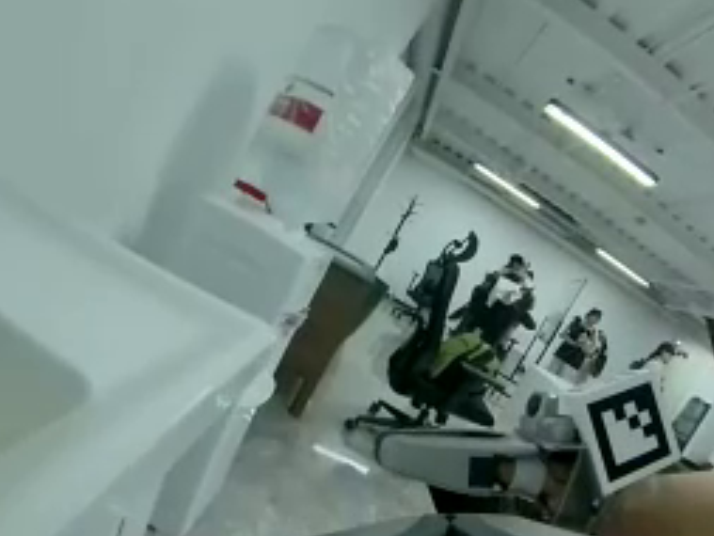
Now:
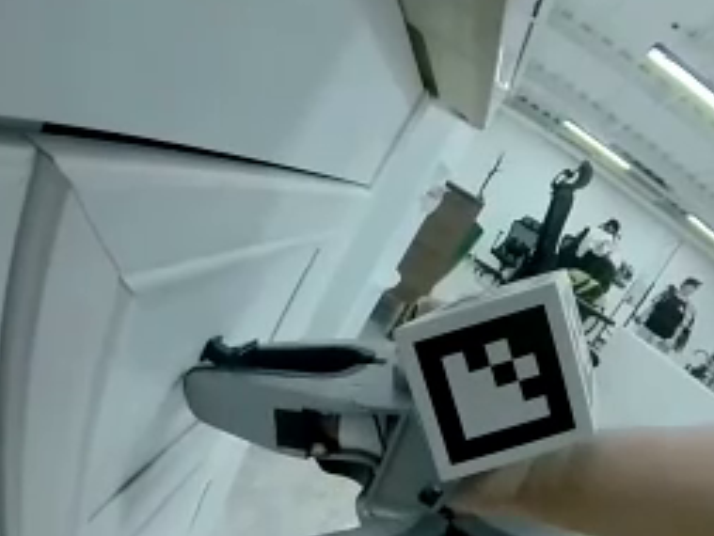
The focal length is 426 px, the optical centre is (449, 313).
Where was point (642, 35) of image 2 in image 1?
[540, 88]
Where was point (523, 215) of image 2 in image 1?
[437, 255]
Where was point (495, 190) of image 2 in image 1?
[409, 232]
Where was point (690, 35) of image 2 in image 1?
[585, 89]
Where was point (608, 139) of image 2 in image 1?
[517, 180]
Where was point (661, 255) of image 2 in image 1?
[572, 287]
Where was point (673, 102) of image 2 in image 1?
[574, 149]
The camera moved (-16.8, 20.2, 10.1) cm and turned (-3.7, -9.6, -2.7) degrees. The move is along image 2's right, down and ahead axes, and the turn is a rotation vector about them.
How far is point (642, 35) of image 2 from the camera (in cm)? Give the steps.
In image 1: (540, 88)
Lens distortion: too large to triangulate
Depth by eye ~ 331.2 cm
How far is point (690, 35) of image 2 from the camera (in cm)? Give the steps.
In image 1: (585, 89)
Lens distortion: too large to triangulate
Depth by eye ~ 288.2 cm
